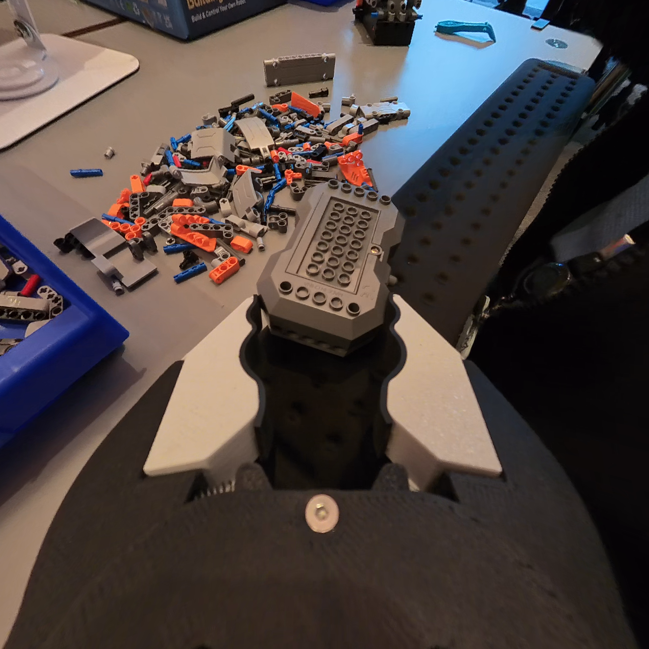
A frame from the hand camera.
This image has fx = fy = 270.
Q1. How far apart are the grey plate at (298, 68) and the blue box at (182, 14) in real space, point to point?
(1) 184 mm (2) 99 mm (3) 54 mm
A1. 1

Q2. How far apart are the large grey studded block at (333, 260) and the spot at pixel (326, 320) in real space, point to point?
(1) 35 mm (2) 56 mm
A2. 1

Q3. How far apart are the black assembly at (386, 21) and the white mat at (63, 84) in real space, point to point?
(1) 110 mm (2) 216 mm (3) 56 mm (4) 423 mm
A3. 4

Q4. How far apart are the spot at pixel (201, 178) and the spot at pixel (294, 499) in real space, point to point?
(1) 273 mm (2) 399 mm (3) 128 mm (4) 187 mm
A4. 1

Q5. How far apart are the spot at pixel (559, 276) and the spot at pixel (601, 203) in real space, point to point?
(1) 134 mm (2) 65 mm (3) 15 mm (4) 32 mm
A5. 2

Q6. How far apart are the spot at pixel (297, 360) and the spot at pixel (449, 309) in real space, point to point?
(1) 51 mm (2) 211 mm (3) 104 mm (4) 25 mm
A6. 3

